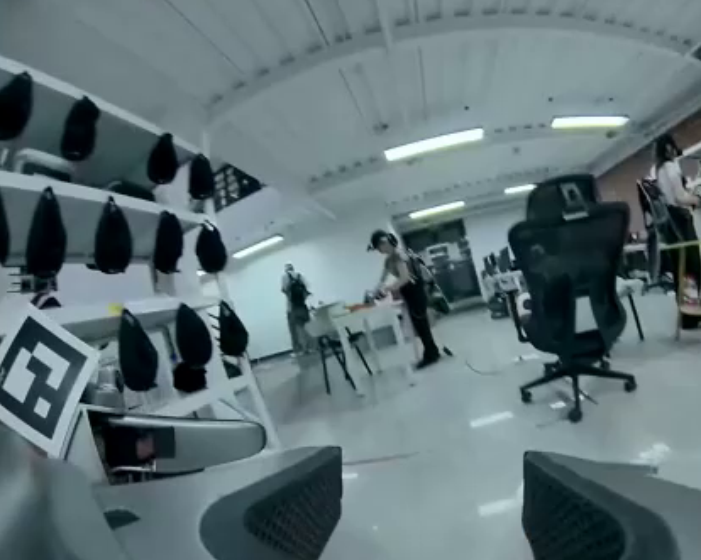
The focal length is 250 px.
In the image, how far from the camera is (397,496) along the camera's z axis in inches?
32.10

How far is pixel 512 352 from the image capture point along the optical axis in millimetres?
2036

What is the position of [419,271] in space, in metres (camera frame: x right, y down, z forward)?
(0.704, -0.101, 2.643)

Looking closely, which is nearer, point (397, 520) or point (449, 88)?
point (397, 520)

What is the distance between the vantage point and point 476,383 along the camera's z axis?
167.1 centimetres

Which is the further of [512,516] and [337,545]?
[337,545]

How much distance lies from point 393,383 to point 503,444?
5.114 ft

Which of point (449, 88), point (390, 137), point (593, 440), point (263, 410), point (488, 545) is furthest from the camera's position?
point (390, 137)

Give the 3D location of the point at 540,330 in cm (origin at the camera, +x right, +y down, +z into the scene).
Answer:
(85.8, 21.1, 94.2)

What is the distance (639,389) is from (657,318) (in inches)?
60.14

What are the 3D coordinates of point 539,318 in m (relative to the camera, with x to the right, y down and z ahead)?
(0.849, 0.155, 0.952)

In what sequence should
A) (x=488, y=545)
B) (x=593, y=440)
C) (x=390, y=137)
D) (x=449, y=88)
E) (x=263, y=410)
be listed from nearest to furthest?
(x=488, y=545)
(x=593, y=440)
(x=263, y=410)
(x=449, y=88)
(x=390, y=137)

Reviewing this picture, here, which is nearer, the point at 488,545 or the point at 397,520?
the point at 488,545

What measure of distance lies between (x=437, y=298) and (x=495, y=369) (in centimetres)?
105.0

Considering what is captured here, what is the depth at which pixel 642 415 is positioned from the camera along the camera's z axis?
1.767ft

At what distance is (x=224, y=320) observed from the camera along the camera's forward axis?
1.29m

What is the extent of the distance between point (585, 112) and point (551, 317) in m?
3.99

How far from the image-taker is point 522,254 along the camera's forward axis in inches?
34.86

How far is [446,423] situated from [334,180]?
3798mm

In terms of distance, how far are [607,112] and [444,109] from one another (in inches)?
103.58

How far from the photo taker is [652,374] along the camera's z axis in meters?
0.72

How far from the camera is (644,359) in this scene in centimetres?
88.7

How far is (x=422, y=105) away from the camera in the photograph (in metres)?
2.78
